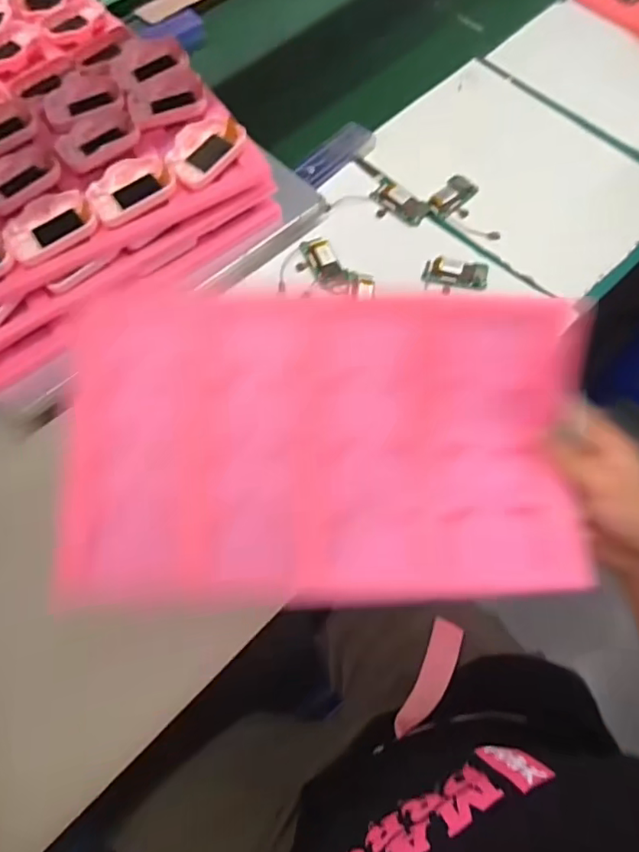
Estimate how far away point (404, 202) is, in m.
0.668
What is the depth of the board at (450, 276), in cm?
62.7
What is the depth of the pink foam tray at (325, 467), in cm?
40.3
